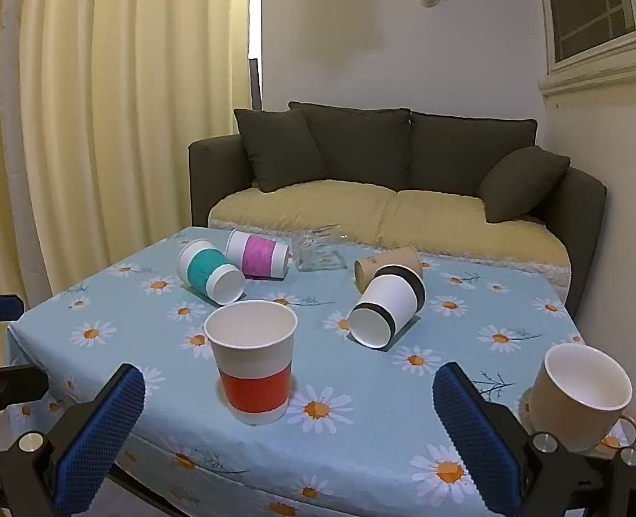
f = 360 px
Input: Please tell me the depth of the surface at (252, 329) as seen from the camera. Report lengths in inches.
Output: 11.3 in
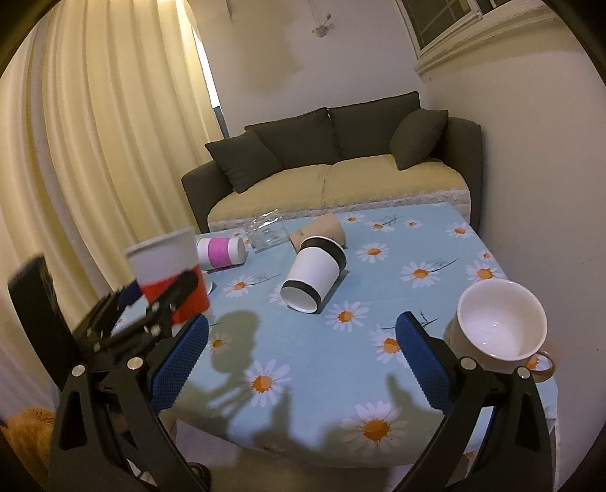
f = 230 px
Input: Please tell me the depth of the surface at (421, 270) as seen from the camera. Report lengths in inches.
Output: 12.5 in
